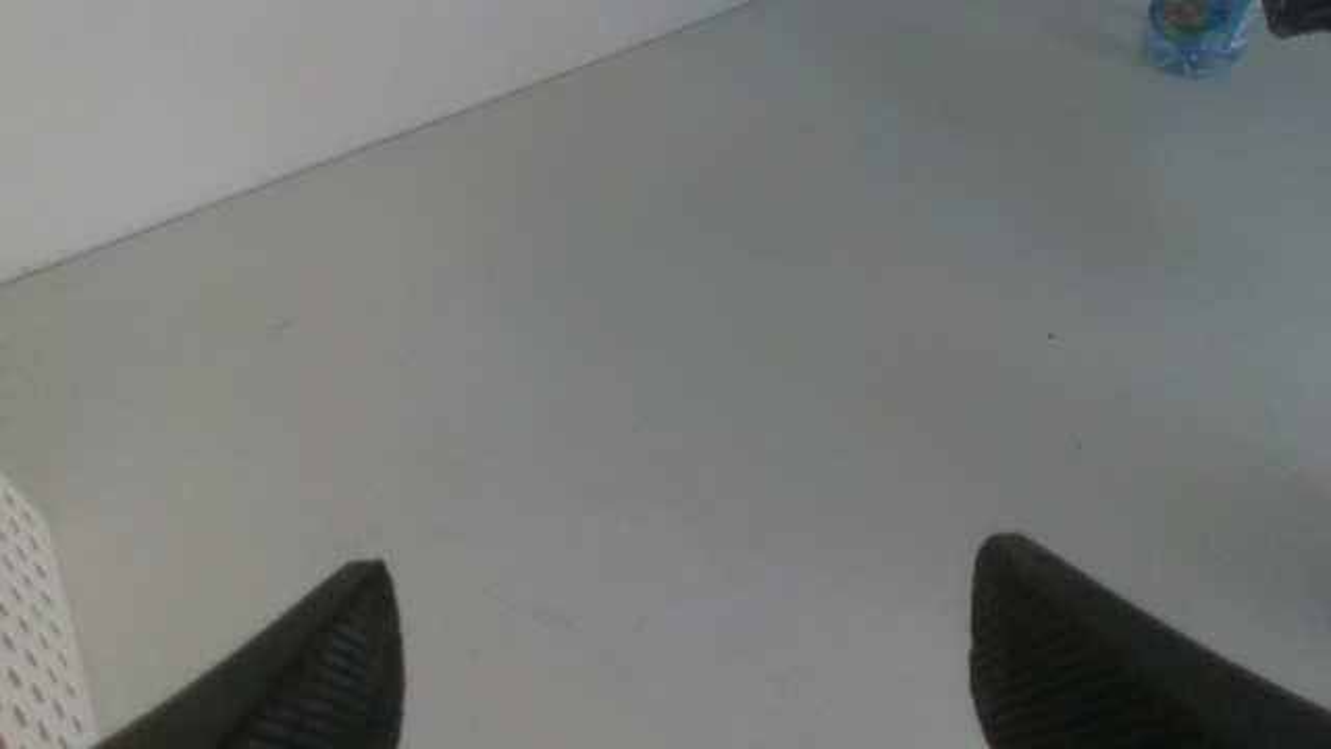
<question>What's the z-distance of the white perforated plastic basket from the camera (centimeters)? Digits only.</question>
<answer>37</answer>
